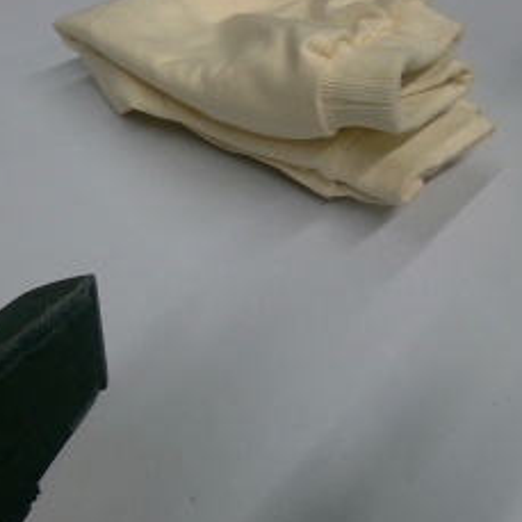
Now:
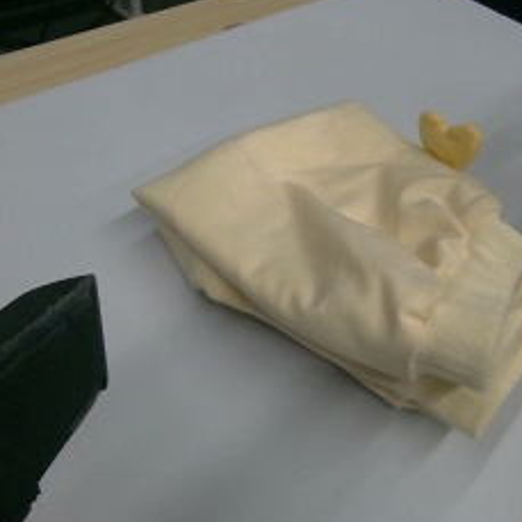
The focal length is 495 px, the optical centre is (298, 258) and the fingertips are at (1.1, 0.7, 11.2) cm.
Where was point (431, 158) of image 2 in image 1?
out of view
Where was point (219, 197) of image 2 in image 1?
[138, 15]
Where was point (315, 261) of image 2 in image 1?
[228, 43]
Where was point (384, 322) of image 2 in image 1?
[286, 62]
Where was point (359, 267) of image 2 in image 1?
[266, 30]
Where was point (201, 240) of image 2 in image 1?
[115, 46]
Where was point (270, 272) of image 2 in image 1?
[183, 61]
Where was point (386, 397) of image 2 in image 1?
[314, 187]
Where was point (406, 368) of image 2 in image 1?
[315, 108]
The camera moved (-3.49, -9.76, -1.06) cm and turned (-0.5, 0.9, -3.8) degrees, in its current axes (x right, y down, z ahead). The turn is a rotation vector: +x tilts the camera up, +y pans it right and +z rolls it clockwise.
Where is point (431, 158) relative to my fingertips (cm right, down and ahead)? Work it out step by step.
Same point in image 1: out of view, so can't triangulate
Estimated depth ≈ 29.3 cm
Right of the camera = (x - centre x) × depth / focal length = (431 - 298) × 29.3 / 495 = 7.9 cm
Down from the camera = (y - centre y) × depth / focal length = (158 - 258) × 29.3 / 495 = -5.9 cm
From the fingertips = (right, down, depth) - fingertips = (7.9, -5.9, 29.3) - (1.1, 0.7, 11.2) = (6.8, -6.6, 18.1) cm
Between the fingers? no
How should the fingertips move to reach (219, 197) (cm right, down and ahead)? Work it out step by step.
Same point in image 1: (138, 15)
Lens distortion: small
Corrected for the turn = (138, 15) rotated by (0.5, -0.9, 3.8) degrees = (145, -2)
Parallax in y = -2 - 197 = -199 px
Pixels from centre = -2 - 258 = -260 px
Depth = (focal length × move down - pixels from centre × move ahead) / parallax = (495 × (-9.76) - (-260) × (-1.06)) / (-199) = (-4831.2 - 275.6) / (-199) = -5106.8 / (-199) = 25.7 cm
Right of the camera = (x - centre x) × depth / focal length = (219 - 298) × 25.7 / 495 = -4.1 cm
Down from the camera = (y - centre y) × depth / focal length = (197 - 258) × 25.7 / 495 = -3.2 cm
From the fingertips = (right, down, depth) - fingertips = (-4.1, -3.2, 25.7) - (1.1, 0.7, 11.2) = (-5.2, -3.9, 14.5) cm
Between the fingers? no
